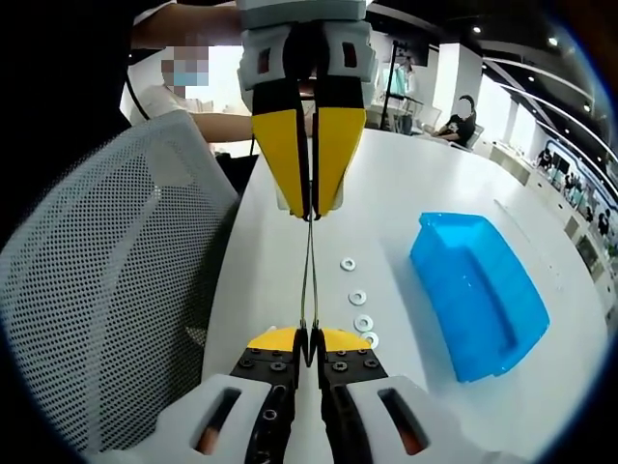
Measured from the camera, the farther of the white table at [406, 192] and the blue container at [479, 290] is the white table.
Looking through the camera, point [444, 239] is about 20.0 centimeters away.
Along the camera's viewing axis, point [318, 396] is 10.8 centimeters out.
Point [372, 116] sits 217.8 centimeters from the camera.
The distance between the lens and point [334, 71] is 7.4 centimeters.
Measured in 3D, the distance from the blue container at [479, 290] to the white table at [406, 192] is 20.4 centimeters.
